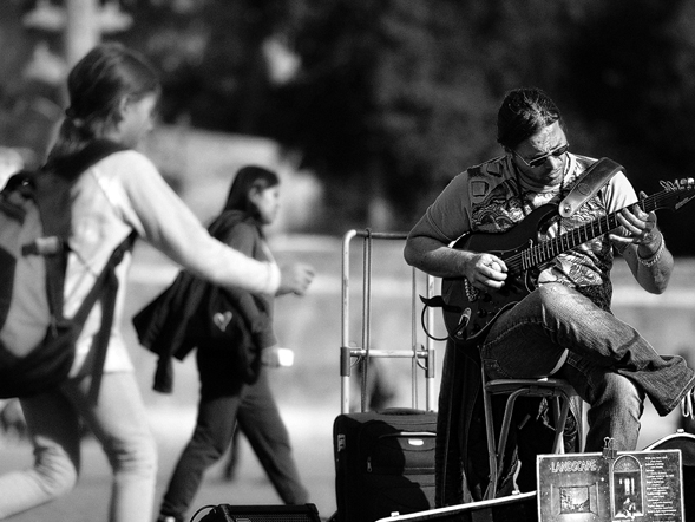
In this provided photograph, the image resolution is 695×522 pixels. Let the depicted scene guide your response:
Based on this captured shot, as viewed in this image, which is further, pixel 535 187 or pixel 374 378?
pixel 374 378

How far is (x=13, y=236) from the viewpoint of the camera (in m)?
10.6

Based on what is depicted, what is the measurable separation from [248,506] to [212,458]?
323cm

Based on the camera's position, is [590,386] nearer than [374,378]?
Yes

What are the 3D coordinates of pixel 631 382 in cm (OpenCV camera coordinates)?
(105, 45, 1228)

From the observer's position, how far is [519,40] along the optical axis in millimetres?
79254

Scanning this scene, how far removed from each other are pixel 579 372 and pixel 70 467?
7.12 feet

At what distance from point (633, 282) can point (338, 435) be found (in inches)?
2067

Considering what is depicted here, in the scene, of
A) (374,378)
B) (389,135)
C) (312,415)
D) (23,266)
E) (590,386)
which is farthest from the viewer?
(389,135)

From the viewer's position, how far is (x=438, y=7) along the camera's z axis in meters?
77.9

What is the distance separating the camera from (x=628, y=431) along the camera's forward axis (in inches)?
487

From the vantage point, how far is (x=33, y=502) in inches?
443

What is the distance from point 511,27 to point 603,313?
67.4 metres

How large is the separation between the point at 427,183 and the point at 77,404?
221 ft

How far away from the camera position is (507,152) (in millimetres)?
13255

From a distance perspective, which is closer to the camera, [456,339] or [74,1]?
[456,339]

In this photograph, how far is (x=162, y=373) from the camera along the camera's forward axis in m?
16.5

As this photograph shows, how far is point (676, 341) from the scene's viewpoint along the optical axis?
66964 millimetres

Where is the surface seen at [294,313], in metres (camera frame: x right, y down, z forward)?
(-1.02, 1.01, 63.59)

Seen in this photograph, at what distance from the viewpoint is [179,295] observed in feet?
57.2

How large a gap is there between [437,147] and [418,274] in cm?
5937

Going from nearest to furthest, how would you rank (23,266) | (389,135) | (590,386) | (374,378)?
1. (23,266)
2. (590,386)
3. (374,378)
4. (389,135)

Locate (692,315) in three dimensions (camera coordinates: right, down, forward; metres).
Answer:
(7.01, 1.12, 67.47)
